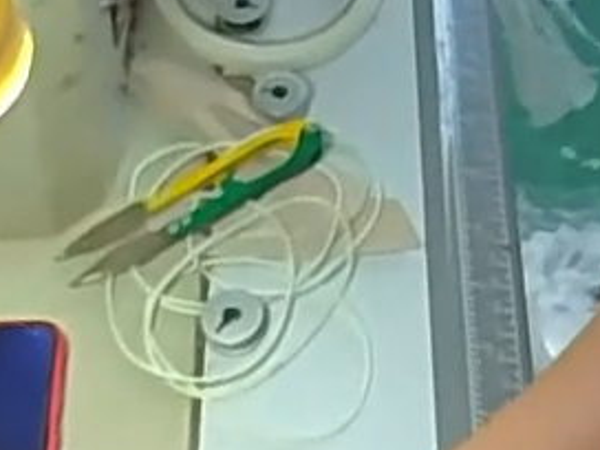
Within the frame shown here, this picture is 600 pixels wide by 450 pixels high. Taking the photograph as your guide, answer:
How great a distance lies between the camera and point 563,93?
61.6cm

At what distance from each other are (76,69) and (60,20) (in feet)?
0.102

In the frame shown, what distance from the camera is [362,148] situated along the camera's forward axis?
1.676 ft

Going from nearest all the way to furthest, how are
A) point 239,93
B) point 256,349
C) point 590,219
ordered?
point 256,349 → point 239,93 → point 590,219

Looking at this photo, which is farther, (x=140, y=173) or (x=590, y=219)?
(x=590, y=219)

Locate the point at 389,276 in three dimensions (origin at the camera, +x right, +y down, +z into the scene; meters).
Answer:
(0.032, 0.019, 0.484)

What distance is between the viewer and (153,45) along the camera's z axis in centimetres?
54.0

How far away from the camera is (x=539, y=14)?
606 millimetres

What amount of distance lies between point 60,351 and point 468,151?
171 millimetres

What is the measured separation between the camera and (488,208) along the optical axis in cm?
51.2

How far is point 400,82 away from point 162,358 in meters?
0.142

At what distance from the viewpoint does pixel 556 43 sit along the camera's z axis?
61.7 cm

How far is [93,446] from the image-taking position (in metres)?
0.450

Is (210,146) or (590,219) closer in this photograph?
(210,146)

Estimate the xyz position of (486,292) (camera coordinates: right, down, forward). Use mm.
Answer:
(68, 25, 487)

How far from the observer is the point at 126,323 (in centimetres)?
47.4

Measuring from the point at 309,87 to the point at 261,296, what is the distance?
0.092 m

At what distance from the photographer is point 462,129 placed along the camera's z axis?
52.2cm

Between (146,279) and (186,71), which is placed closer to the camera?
(146,279)

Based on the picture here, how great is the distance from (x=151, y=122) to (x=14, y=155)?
0.088m

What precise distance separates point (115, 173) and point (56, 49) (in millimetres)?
100

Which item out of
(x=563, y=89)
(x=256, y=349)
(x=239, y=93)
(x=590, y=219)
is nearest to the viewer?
(x=256, y=349)

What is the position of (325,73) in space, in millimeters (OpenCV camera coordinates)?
(10, -60, 526)
